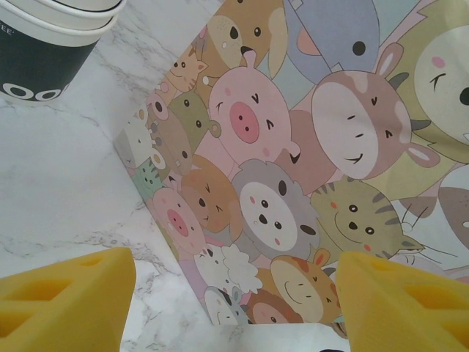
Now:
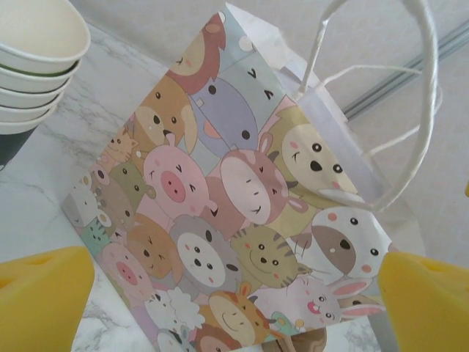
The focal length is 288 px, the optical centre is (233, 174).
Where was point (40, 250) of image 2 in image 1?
[95, 185]
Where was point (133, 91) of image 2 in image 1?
[190, 29]
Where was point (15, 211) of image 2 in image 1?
[70, 142]
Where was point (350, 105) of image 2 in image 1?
hidden
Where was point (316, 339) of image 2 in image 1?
hidden
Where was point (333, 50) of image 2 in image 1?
out of view
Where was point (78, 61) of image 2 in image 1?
out of view
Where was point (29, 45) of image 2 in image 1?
out of view
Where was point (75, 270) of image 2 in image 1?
on the gripper
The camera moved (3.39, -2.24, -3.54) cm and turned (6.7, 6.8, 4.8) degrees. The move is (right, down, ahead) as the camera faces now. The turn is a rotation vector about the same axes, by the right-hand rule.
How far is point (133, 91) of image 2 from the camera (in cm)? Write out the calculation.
Same point in image 1: (190, 29)
Lens distortion: small
With the camera's turn undone = (190, 29) rotated by (-6.7, -6.8, -4.8) degrees = (147, 71)
Parallax in y = 71 − 91 = -20 px
Pixels from centre = 71 − 174 = -103 px
Depth = (focal length × move down − pixels from centre × move ahead) ÷ parallax = (288 × (-2.24) − (-103) × (-3.54)) ÷ (-20) = (-645.12 − 364.62) ÷ (-20) = -1009.74 ÷ (-20) = 50.5 cm
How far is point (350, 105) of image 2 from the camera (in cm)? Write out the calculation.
Same point in image 1: hidden, so can't triangulate
Estimated depth ≈ 88.3 cm
